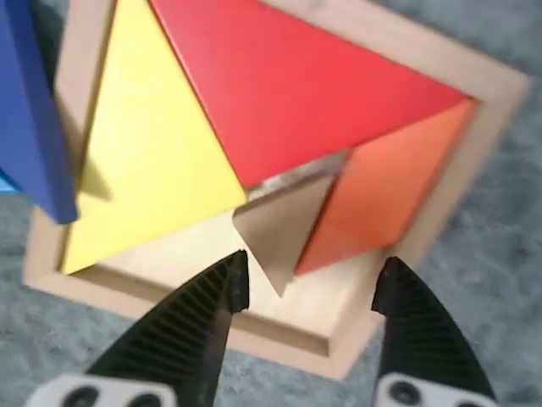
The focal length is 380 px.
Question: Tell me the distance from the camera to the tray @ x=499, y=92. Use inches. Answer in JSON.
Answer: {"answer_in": 4.2}

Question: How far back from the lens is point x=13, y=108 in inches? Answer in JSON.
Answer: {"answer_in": 4.2}

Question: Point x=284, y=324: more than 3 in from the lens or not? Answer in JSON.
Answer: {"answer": true}

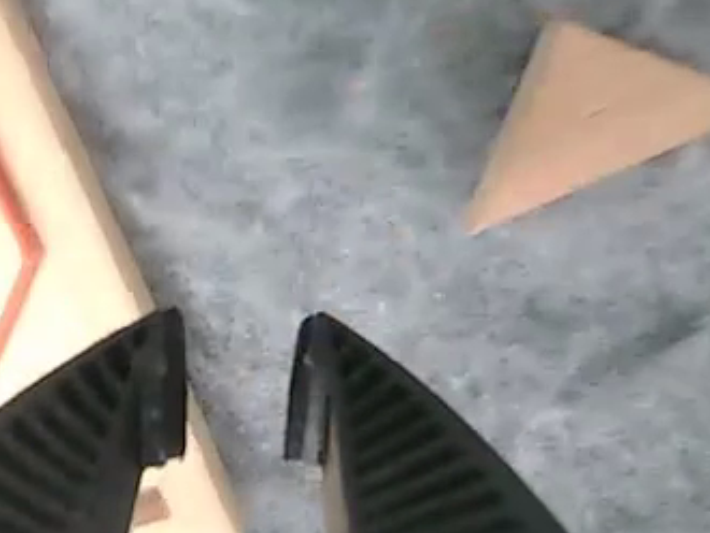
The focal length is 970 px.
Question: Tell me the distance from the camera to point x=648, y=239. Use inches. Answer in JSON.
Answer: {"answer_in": 6.7}

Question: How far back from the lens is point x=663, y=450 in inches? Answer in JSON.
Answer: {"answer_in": 7.3}

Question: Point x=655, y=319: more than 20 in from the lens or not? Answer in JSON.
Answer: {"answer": false}

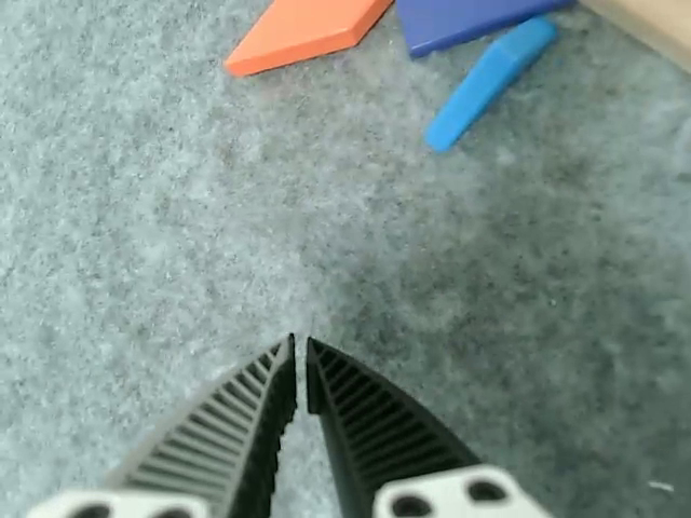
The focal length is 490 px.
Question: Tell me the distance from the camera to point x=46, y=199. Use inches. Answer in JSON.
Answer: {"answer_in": 7.3}

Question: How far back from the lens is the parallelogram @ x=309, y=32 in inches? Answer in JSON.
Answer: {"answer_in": 5.7}

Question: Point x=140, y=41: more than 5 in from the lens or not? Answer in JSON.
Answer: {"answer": true}

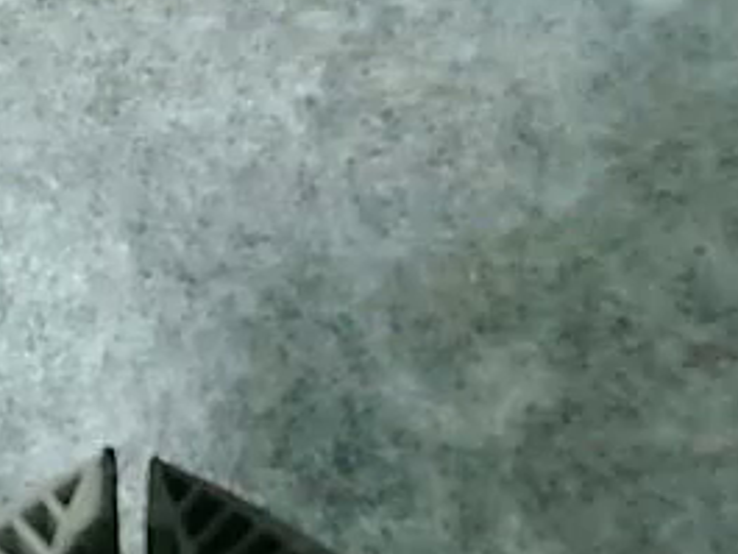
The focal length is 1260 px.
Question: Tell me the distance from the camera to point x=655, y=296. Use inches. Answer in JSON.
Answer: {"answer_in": 4.9}

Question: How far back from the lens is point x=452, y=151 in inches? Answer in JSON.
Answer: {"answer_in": 5.1}

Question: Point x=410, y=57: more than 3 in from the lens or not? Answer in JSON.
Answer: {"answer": true}

